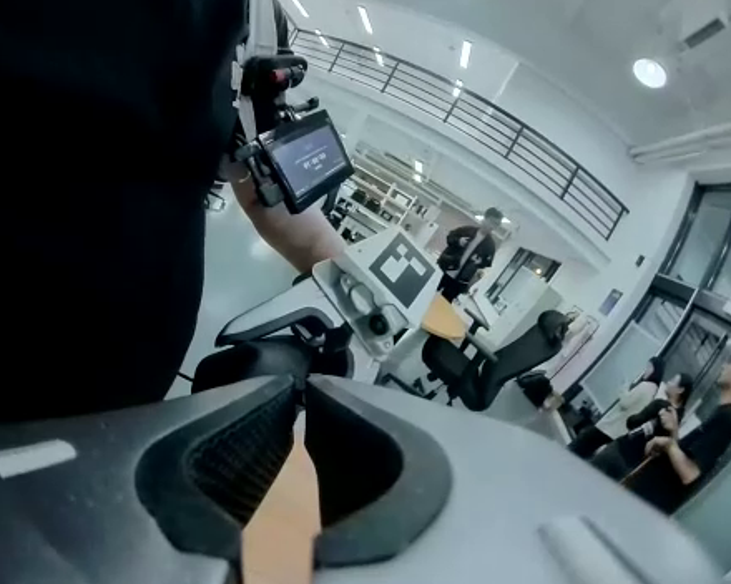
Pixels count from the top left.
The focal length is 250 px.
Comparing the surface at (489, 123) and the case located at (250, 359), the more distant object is the surface at (489, 123).
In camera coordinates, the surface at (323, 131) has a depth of 267 mm.
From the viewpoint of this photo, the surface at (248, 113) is 205 mm away.
